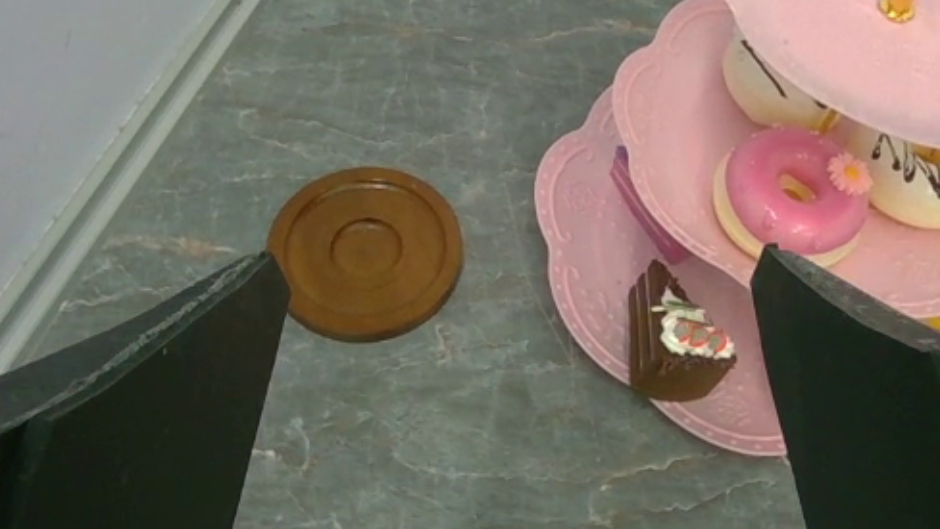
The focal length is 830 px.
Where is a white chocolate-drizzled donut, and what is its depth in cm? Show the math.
Location: (771, 100)
Opposite edges: (723, 58), (807, 128)
Span in pixels = sqrt((807 - 723)^2 + (128 - 58)^2) = 109 px
Real span: about 5.7 cm
Distance = focal length * real span / span in pixels = 830 * 5.7 / 109 = 43.4 cm
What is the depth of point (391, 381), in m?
0.436
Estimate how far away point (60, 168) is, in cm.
51.8
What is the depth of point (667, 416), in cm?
43.8
